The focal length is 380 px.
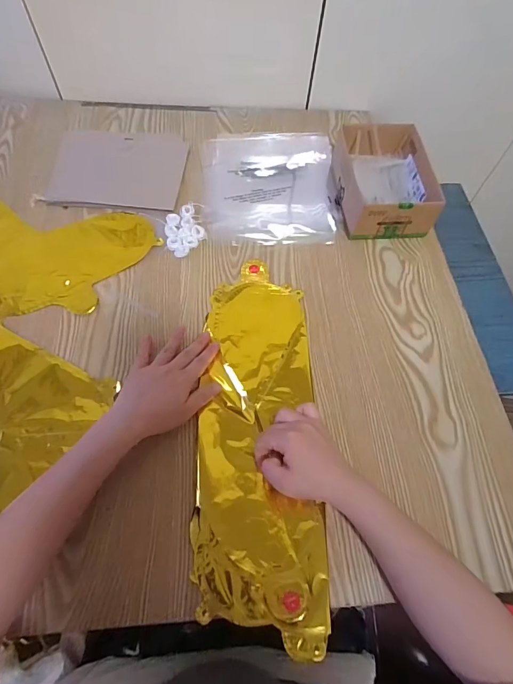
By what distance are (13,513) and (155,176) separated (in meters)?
0.52

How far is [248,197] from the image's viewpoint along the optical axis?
2.038 ft

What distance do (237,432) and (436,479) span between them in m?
0.23

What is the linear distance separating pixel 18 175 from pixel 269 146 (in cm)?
42.3

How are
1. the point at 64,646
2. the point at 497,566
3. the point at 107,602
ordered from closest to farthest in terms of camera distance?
1. the point at 107,602
2. the point at 497,566
3. the point at 64,646

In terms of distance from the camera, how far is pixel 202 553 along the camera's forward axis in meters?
0.38

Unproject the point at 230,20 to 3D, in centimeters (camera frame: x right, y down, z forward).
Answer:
(-4.5, -54.4, 64.1)

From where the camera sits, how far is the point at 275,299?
1.719 ft

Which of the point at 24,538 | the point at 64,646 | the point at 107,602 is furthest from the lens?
the point at 64,646

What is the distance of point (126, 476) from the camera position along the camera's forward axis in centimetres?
41.6

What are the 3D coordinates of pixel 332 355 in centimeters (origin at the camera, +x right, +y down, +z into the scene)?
(10.0, 1.7, 49.7)

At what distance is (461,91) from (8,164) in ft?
2.89

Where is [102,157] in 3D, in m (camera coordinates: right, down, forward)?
(-0.259, -0.310, 0.638)

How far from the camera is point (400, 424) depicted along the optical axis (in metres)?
0.46

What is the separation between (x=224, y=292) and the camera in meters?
0.53

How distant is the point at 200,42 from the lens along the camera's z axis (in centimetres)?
66.7

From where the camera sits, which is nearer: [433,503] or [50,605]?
[50,605]

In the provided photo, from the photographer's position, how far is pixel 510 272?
4.510 feet

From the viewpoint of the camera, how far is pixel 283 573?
363mm

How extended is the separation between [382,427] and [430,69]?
2.495 feet

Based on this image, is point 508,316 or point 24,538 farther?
point 508,316

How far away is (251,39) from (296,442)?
27.30 inches

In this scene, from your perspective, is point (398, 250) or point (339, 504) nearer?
point (339, 504)
